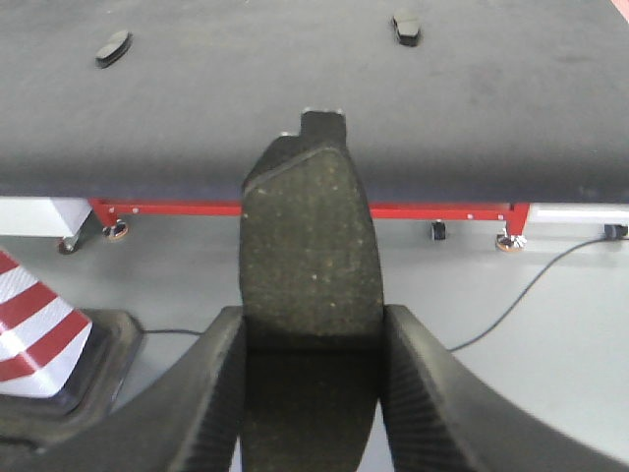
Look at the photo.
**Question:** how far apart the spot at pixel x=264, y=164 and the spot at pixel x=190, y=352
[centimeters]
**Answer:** I'd say 4.7 cm.

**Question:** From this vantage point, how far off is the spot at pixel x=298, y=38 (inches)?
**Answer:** 30.9 in.

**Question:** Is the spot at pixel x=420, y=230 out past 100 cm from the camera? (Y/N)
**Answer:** Y

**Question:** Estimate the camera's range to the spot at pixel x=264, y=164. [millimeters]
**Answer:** Around 118 mm.

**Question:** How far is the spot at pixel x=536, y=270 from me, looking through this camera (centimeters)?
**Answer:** The depth is 147.9 cm.

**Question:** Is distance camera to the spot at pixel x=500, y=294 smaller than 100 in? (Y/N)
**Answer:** Y

